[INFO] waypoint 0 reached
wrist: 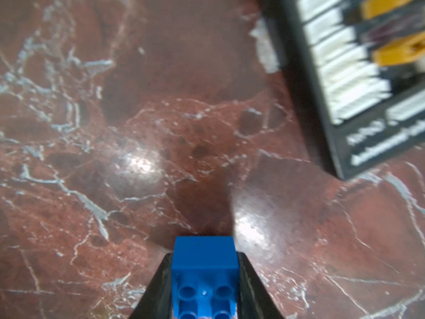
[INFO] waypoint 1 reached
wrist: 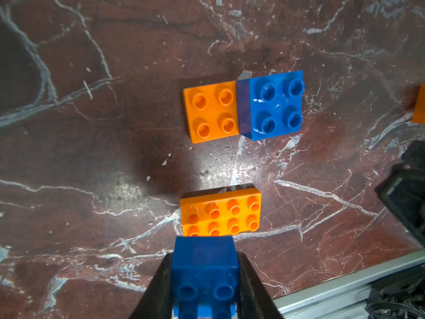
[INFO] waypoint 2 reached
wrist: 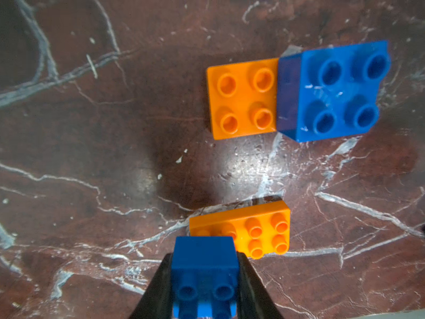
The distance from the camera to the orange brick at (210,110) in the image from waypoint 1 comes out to 11.1 cm.
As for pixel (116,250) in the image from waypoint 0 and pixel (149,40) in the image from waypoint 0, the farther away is pixel (116,250) in the image from waypoint 0.
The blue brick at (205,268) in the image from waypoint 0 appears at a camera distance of 8.1 cm.
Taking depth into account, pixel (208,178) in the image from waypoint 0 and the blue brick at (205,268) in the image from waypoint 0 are 3.9 cm apart.
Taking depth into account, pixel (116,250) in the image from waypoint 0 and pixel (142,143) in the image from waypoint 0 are 6.3 cm apart.
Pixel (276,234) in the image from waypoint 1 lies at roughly 17.4 cm from the camera.
